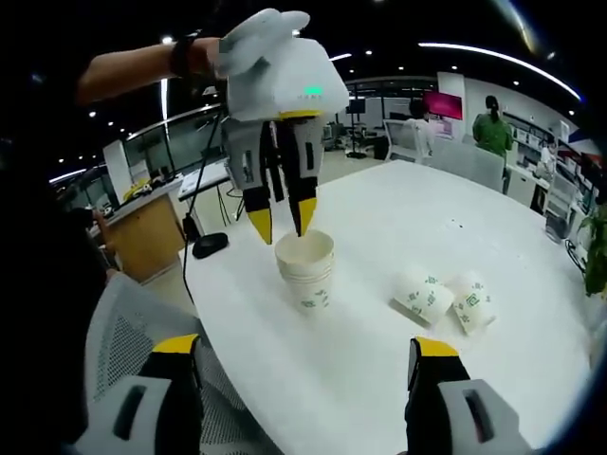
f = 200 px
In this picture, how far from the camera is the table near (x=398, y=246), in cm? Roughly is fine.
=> 39 centimeters, roughly.
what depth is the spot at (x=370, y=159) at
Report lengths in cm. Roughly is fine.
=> It's roughly 364 centimeters from the lens.
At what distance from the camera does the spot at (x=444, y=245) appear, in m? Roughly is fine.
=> 0.37 meters, roughly.
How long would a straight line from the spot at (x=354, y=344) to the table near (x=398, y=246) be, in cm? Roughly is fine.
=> About 24 centimeters apart.
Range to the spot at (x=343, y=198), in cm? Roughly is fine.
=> About 61 centimeters from the camera.
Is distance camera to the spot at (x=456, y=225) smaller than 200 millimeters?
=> No.
